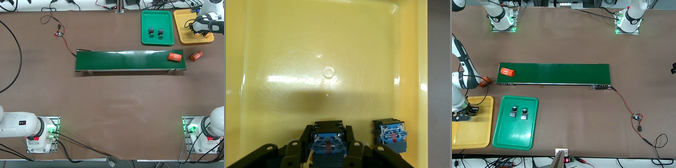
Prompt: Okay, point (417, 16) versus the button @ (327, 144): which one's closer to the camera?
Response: the button @ (327, 144)

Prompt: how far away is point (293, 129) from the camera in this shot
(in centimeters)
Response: 17.6cm

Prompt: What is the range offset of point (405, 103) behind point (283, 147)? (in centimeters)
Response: 7.9cm

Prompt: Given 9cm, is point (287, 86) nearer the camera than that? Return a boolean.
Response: false

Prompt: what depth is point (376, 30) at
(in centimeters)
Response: 20.3cm

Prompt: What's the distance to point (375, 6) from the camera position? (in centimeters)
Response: 20.5cm

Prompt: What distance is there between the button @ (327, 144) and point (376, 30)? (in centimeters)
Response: 17.1cm

